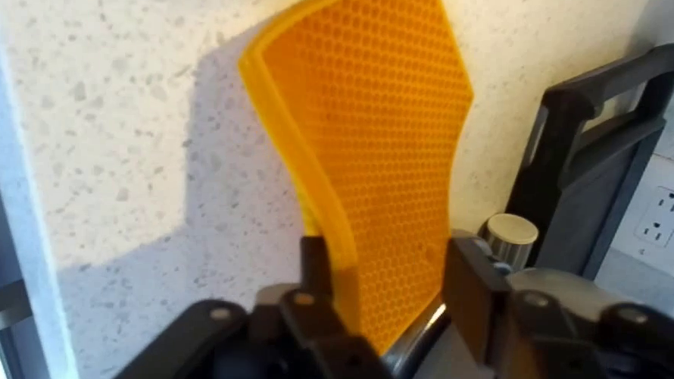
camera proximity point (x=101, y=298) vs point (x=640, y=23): Point (x=101, y=298)
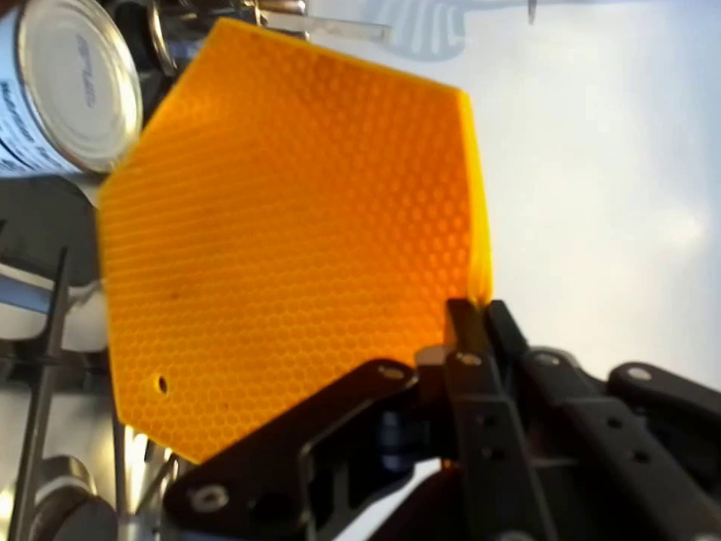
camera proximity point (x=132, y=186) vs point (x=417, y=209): Point (x=417, y=209)
